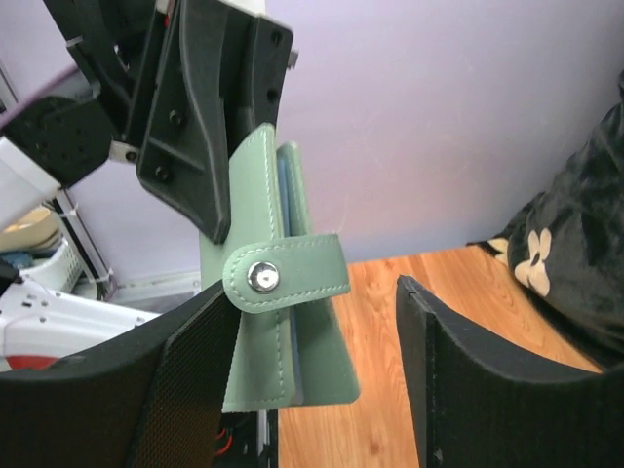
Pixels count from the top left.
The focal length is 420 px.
The z-distance from the camera to pixel (590,215) is 49.7 centimetres.
Of pixel (90,229) and pixel (582,321), the shallower in depth is pixel (582,321).
Of pixel (85,320) and pixel (186,265), the lower depth value goes to pixel (85,320).
Taking depth into account, pixel (85,320) and pixel (186,265) are 36.6 centimetres apart.
The distance from the camera to pixel (543,252) comes out to 58.2 centimetres.
